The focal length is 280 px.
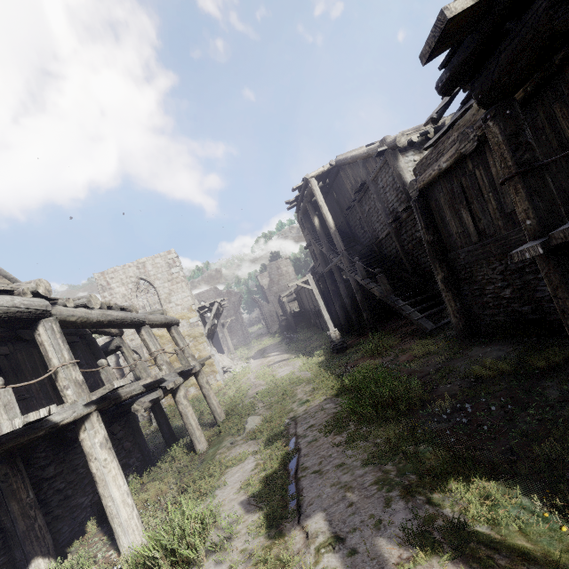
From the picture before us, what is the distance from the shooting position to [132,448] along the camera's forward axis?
9.44 m

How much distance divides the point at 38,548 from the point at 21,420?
387 cm

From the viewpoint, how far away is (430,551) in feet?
8.16

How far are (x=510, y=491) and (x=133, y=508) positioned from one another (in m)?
5.97

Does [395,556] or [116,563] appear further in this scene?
[116,563]

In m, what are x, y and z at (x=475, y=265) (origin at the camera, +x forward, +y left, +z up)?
(7.68, -5.15, 0.52)

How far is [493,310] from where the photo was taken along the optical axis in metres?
7.59

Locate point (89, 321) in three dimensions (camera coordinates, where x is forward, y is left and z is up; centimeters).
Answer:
(723, 496, -94)

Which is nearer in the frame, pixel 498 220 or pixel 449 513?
pixel 449 513

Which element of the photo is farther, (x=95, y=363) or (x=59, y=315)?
(x=95, y=363)

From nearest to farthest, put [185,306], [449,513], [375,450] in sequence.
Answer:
[449,513]
[375,450]
[185,306]

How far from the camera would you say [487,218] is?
6777 mm

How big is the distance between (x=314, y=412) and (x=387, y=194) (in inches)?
442

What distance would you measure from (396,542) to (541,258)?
3.69 meters

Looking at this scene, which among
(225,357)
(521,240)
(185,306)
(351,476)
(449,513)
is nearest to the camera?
(449,513)

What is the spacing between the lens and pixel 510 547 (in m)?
2.37

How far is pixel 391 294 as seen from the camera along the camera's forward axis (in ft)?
43.6

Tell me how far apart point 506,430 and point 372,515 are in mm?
2366

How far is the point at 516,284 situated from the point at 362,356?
711cm

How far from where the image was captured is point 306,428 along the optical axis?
6945mm

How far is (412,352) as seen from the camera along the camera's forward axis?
9.48 m

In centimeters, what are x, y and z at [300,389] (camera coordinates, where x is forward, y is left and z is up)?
(1093, -63, -405)

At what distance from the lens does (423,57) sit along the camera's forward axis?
125 inches
